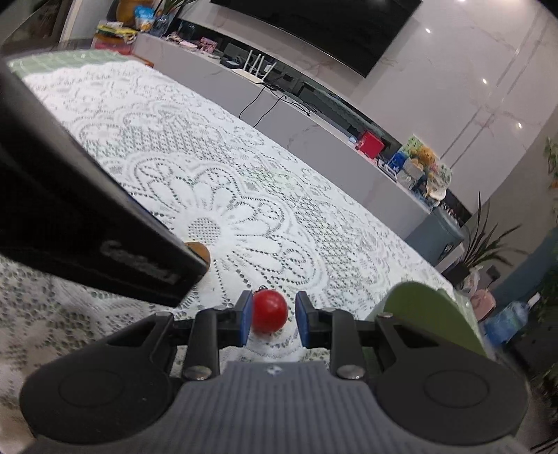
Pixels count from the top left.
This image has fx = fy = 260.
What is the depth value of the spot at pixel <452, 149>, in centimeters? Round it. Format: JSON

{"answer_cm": 136}

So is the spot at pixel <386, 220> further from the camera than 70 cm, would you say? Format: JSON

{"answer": true}

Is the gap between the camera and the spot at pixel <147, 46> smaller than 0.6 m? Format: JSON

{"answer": false}

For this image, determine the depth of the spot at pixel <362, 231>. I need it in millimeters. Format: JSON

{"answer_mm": 395}

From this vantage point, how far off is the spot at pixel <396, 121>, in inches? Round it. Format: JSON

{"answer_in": 56}

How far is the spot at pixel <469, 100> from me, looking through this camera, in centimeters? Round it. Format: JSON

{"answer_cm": 116}

